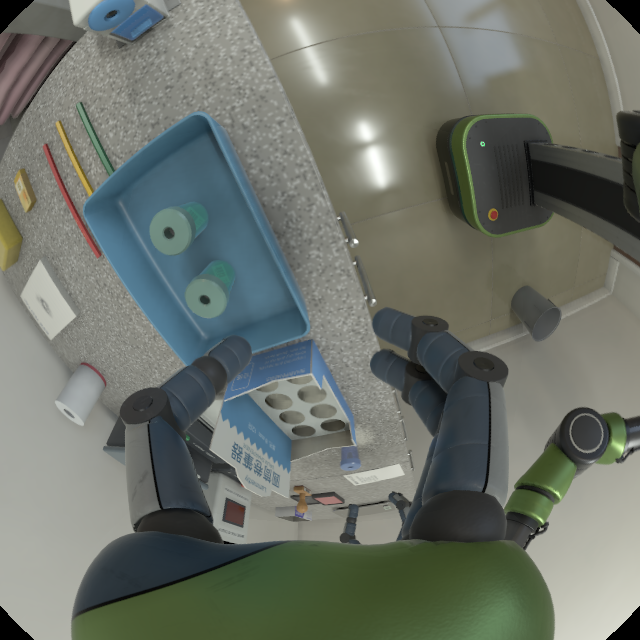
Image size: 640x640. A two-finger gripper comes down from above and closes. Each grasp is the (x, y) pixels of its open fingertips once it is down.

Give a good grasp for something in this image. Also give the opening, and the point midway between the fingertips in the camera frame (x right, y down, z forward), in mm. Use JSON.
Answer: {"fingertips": [[17, 167], [38, 212]], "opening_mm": 89, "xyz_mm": [-388, -174, 146]}

